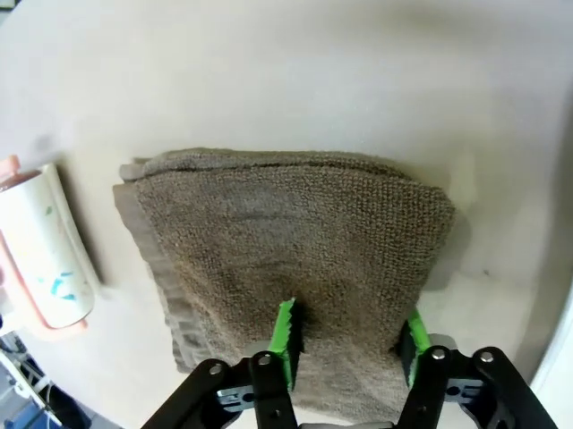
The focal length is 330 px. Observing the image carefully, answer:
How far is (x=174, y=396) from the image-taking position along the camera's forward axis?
0.082 meters

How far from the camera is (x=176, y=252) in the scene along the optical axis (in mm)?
157

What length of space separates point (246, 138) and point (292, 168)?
0.085 feet

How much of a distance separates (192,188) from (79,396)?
1.882 ft

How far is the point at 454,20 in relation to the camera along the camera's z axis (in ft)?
0.282

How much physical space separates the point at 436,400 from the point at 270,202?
95 millimetres

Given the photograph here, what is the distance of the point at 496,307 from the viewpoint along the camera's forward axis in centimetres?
12.5

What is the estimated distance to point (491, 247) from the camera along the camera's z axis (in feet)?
0.379

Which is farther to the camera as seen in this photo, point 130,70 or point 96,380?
point 96,380

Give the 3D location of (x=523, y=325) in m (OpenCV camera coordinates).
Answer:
(0.118, 0.050, 0.123)

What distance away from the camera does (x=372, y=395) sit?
0.157 meters

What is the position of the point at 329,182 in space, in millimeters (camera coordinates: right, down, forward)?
(18, -15, 118)

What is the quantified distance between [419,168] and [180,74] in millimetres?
108

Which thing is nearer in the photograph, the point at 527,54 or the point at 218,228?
the point at 527,54

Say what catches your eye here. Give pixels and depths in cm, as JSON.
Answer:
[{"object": "cloth", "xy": [286, 242], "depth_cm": 13.9}]

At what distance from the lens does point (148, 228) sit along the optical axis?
6.23 inches

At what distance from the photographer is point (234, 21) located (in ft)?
0.370

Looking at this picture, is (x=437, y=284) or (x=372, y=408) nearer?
(x=437, y=284)
